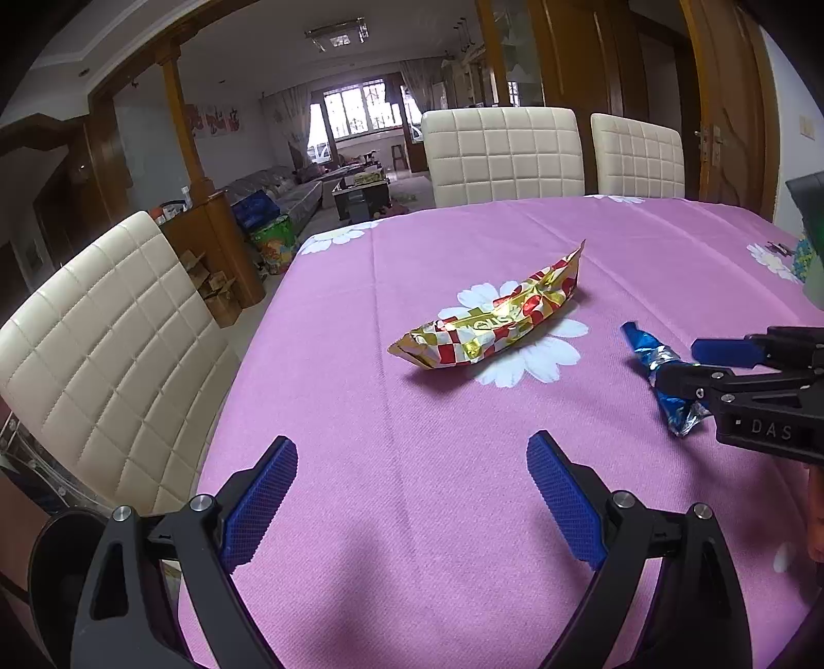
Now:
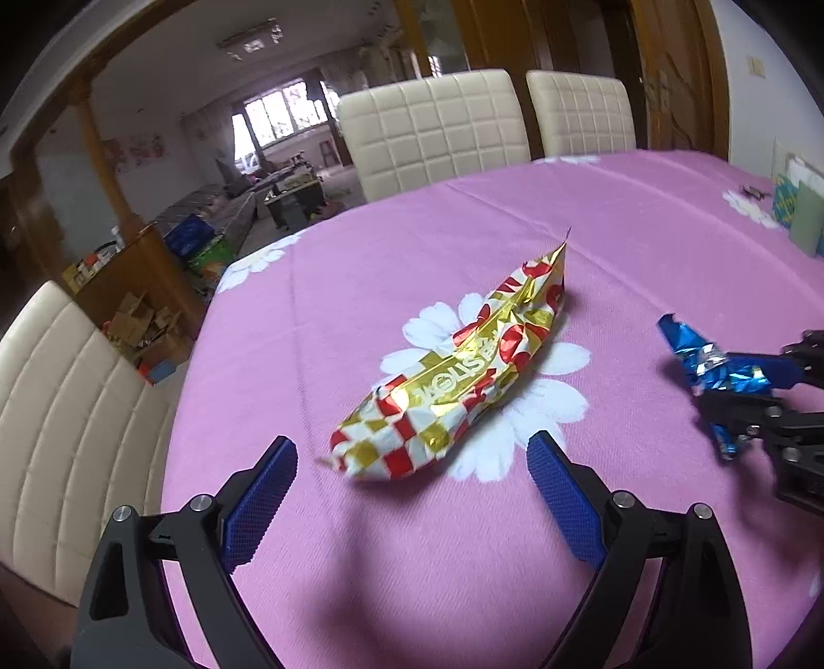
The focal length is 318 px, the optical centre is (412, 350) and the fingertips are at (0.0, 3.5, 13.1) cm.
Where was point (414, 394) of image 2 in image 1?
[461, 327]
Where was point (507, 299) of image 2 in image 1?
[534, 284]
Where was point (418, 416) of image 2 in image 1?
[463, 334]
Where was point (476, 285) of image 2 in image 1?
[515, 276]
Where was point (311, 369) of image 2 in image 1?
[384, 311]
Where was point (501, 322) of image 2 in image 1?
[527, 293]
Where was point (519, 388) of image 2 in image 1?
[533, 339]
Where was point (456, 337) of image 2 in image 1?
[494, 302]
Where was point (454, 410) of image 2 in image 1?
[487, 334]
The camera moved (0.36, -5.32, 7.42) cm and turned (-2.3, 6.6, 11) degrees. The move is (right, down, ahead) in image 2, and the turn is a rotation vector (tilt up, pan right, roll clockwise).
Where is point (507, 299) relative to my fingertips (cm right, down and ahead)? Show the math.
Same point in image 1: (534, 284)
Lens distortion: too large to triangulate
Estimated depth: about 18.0 cm
Right of the camera: about 5.6 cm
Down from the camera: about -3.0 cm
From the fingertips = (right, down, depth) - fingertips = (5.6, -3.0, 18.0) - (0.0, 3.5, 13.1) = (5.6, -6.5, 4.9) cm
Would closing now pinch that exact spot? no
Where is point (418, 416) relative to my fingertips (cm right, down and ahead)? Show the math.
Same point in image 1: (463, 334)
Lens distortion: small
Without the rotation = (463, 334) rotated by (2.3, -6.6, -11) degrees = (421, 316)
Disparity in y = 316 - 416 = -100 px
Pixels from centre = 316 - 350 = -34 px
Depth = (focal length * move down - pixels from centre * move ahead) / disparity = (318 * (-5.32) - (-34) * 7.42) / (-100) = (-1691.76 - (-252.28)) / (-100) = -1439.48 / (-100) = 14.4 cm
Right of the camera = (x - centre x) * depth / focal length = (418 - 412) * 14.4 / 318 = 0.3 cm
Down from the camera = (y - centre y) * depth / focal length = (416 - 350) * 14.4 / 318 = 3.0 cm
From the fingertips = (right, down, depth) - fingertips = (0.3, 3.0, 14.4) - (0.0, 3.5, 13.1) = (0.3, -0.5, 1.3) cm
Would closing now pinch that exact spot? maybe
